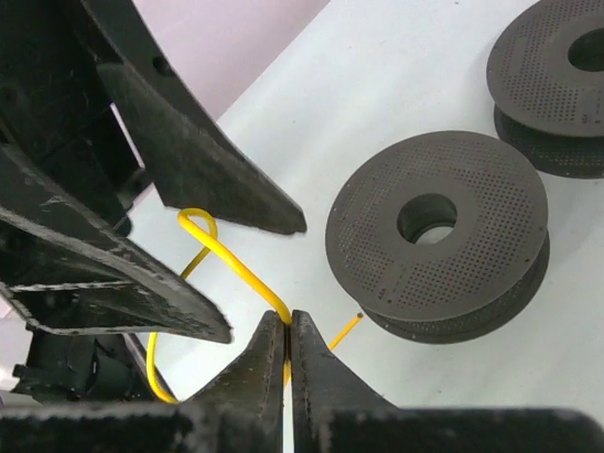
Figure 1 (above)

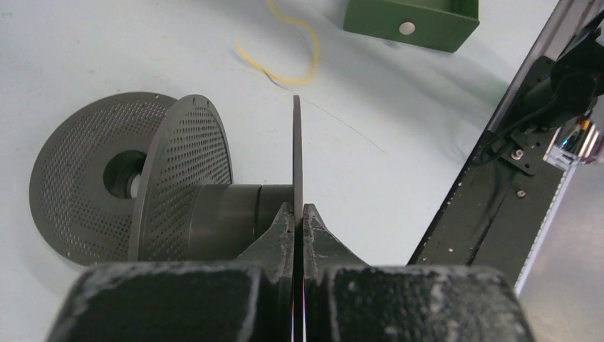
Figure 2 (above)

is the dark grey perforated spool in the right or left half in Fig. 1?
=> Right
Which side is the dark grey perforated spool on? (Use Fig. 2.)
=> Left
